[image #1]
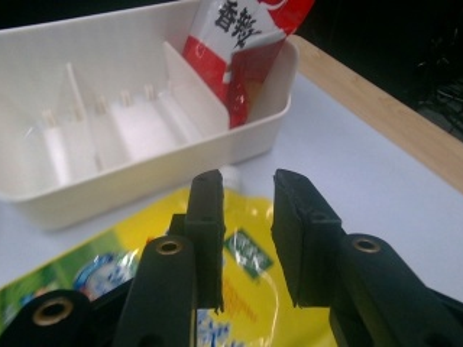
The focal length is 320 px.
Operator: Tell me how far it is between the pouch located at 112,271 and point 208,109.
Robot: 14.5cm.
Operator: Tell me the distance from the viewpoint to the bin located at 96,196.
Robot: 21.2cm.
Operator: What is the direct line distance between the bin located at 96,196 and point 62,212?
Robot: 2.5cm.
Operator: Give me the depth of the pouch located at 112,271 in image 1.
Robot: 20.0cm.
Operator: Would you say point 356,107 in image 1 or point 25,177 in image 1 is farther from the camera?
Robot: Point 356,107 in image 1.
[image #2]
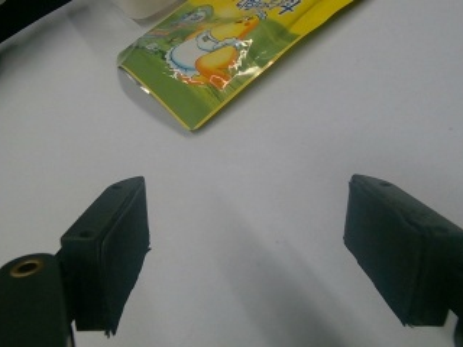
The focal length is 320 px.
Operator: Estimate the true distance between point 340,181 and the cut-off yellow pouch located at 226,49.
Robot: 12.1cm.
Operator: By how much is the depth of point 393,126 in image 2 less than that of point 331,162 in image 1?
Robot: 12.6cm.
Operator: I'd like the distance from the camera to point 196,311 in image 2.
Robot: 14.1cm.
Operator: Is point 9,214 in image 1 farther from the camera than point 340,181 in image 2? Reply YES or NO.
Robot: YES.
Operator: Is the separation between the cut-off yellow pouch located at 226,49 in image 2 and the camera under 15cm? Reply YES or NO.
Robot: NO.
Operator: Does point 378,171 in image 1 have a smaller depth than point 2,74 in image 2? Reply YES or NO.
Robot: YES.
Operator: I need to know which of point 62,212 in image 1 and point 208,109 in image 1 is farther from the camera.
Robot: Point 208,109 in image 1.
